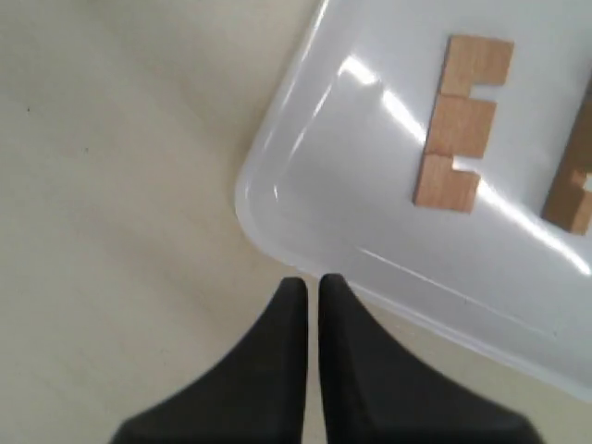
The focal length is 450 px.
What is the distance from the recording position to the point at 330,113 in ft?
0.659

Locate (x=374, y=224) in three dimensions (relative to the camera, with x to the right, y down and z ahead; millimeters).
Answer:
(37, 10, 211)

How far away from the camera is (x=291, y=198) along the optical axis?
21.0 centimetres

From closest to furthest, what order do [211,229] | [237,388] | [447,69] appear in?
1. [237,388]
2. [447,69]
3. [211,229]

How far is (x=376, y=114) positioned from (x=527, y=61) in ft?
0.214

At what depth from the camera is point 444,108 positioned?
19.9cm

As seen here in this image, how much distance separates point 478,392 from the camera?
0.241m

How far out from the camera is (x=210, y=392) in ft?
0.214

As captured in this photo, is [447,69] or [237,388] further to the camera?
[447,69]

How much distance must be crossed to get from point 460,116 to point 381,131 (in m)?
0.034

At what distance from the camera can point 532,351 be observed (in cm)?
22.7

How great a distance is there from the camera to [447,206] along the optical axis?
0.680ft

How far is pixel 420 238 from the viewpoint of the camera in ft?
0.696

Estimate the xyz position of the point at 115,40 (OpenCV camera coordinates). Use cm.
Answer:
(-7.8, -7.1, 19.9)

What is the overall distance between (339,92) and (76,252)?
0.482ft

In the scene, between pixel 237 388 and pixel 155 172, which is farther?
pixel 155 172

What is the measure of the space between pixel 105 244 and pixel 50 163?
0.148ft

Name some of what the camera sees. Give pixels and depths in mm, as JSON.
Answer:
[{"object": "tray", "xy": [370, 223], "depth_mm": 211}]
